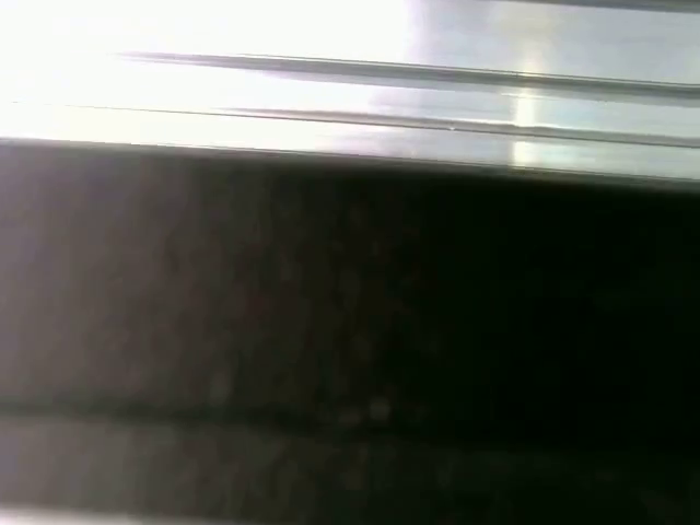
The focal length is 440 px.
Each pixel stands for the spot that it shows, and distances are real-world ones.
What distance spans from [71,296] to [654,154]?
246 mm

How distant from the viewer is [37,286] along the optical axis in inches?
6.36

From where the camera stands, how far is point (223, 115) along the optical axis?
0.19m

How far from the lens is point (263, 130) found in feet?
0.62

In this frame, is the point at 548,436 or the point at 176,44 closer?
the point at 548,436

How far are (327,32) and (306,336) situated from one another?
0.13 m

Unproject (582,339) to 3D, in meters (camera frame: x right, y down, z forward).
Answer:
(0.084, 0.026, 0.154)

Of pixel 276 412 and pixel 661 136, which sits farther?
pixel 661 136

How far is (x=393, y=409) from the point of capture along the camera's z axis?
0.506ft

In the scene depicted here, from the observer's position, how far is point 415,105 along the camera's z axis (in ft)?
0.62

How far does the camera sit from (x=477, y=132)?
7.45 inches

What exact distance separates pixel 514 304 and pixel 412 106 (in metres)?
0.10

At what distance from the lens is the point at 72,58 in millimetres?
187

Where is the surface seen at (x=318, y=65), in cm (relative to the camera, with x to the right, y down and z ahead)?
(-1.3, -8.7, 18.7)

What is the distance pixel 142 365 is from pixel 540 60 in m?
0.20

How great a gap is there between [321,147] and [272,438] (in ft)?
0.39

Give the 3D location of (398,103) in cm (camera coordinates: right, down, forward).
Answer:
(2.2, -7.1, 18.9)

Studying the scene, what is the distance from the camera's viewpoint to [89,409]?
0.531ft

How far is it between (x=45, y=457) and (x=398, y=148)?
18.7 centimetres

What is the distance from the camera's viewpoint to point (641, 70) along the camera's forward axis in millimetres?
185

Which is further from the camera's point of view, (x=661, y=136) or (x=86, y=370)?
(x=661, y=136)
